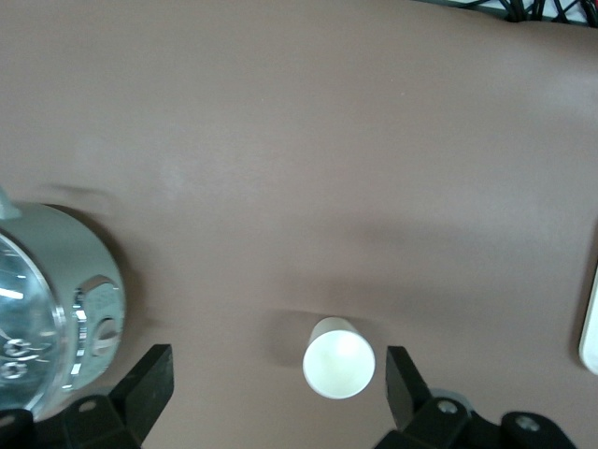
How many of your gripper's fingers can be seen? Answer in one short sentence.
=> Two of your gripper's fingers can be seen.
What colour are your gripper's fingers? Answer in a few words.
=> They are black.
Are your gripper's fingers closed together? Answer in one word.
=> No
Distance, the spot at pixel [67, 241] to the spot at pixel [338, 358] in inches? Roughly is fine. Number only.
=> 13
